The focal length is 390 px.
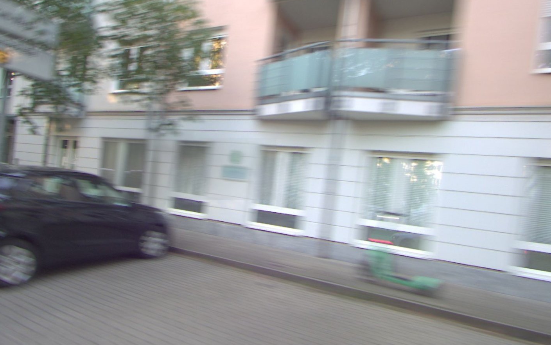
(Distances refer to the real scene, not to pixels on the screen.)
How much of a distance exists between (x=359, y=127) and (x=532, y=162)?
316cm

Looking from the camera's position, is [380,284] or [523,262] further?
[523,262]

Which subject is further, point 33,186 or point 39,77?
point 39,77

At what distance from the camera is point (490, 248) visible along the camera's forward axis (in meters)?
7.16

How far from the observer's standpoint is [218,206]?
33.0ft

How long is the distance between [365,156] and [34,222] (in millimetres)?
6262

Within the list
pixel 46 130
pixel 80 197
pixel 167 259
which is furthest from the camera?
pixel 46 130

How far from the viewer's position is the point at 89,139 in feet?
42.2

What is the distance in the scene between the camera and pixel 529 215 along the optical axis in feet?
23.2

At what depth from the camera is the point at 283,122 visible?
30.9 feet

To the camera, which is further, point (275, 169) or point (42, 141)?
point (42, 141)

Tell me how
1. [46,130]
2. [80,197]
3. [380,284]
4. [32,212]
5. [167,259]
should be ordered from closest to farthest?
1. [32,212]
2. [80,197]
3. [380,284]
4. [167,259]
5. [46,130]

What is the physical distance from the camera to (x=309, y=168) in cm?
897

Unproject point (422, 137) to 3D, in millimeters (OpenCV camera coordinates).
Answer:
(2886, -653, 7910)

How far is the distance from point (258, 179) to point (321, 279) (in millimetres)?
4046

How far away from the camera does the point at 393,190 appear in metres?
8.30

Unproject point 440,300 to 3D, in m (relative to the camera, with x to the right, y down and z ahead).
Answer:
(2.43, 1.83, 5.74)

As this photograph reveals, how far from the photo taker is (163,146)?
11.2 m

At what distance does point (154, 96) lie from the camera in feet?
26.8

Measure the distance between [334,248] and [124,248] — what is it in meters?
4.45

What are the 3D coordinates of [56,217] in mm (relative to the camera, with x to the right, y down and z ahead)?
(-2925, 577, 4968)

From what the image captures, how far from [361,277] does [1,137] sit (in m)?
19.2

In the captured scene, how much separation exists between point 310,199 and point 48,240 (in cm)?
553
